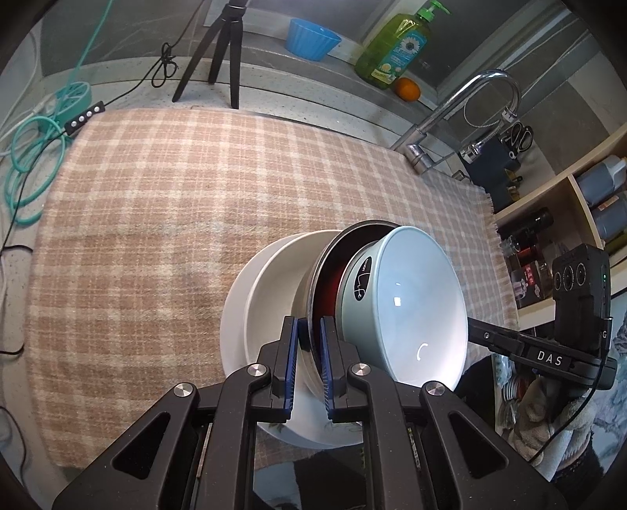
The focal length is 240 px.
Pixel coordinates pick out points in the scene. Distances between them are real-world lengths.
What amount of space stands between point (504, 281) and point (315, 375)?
0.652 meters

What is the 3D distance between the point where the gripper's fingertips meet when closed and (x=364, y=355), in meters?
0.040

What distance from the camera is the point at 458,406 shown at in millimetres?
54

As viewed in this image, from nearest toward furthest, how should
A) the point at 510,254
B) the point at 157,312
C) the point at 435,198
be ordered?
the point at 157,312, the point at 435,198, the point at 510,254

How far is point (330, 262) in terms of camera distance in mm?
131

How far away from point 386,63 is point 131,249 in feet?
1.838

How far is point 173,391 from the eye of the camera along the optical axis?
0.062 m

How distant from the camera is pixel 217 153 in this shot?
0.246 meters

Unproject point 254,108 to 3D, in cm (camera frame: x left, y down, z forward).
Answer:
(9.6, -26.4, 35.2)

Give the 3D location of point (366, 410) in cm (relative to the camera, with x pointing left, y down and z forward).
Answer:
(-1.8, 4.8, 6.4)

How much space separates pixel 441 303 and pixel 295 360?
11.8 cm

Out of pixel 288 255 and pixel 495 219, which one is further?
pixel 495 219

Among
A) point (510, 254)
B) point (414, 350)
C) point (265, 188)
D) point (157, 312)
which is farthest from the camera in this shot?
point (510, 254)

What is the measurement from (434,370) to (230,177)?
0.845ft

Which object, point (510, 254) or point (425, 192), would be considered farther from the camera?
point (510, 254)

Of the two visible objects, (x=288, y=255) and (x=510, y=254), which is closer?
(x=288, y=255)

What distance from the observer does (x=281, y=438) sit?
14.7cm

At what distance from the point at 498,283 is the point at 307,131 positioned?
0.580 meters

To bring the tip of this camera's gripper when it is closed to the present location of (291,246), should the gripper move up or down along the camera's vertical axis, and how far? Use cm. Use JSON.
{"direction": "up", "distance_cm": 4.4}

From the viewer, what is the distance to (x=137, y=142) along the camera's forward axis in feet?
0.666

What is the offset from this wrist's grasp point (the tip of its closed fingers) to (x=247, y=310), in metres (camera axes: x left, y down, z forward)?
(0.039, -0.003, 0.017)

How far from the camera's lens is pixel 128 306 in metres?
0.156

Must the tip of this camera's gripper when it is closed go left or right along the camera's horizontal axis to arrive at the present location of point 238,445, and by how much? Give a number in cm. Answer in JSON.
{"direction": "left", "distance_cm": 1.7}

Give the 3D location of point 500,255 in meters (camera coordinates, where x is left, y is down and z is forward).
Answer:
(-0.529, -0.014, 0.513)

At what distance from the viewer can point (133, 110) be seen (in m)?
0.213

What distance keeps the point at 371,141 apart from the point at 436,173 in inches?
7.20

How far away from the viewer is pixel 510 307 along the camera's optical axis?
1.560 ft
